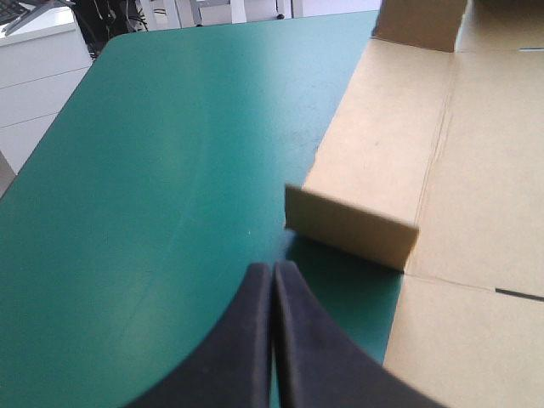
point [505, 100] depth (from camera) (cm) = 46.5
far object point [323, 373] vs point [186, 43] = point [186, 43]
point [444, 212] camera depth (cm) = 36.1
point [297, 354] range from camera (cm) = 7.3
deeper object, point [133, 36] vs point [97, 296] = point [133, 36]
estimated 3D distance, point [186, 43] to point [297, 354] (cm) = 67.8
